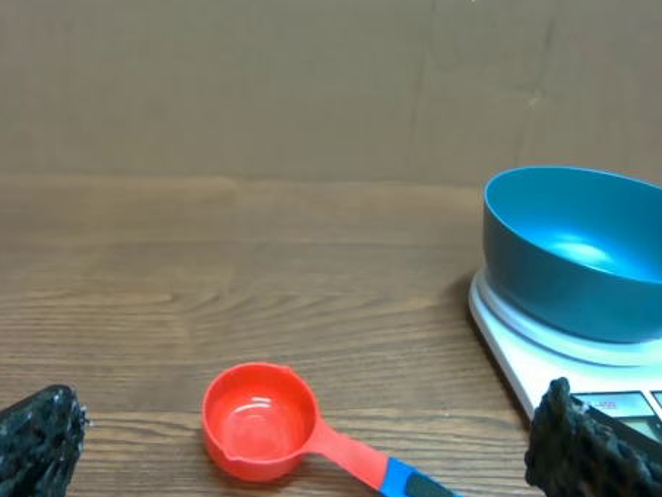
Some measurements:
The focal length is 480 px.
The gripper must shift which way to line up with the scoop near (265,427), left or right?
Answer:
left
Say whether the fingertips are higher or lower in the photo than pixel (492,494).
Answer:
higher
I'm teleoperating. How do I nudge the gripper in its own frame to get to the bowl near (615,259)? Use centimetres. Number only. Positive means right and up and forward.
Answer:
(+24.7, -10.8, +27.1)
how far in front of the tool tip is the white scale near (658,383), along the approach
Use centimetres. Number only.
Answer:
16.2
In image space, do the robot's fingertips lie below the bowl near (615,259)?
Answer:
yes
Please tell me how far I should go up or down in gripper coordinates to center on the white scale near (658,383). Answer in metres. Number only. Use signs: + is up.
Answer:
-0.141
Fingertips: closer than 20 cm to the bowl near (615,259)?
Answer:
no
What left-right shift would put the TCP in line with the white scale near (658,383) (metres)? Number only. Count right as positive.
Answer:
+0.221
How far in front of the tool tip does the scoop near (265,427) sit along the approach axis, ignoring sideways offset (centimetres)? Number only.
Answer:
13.1
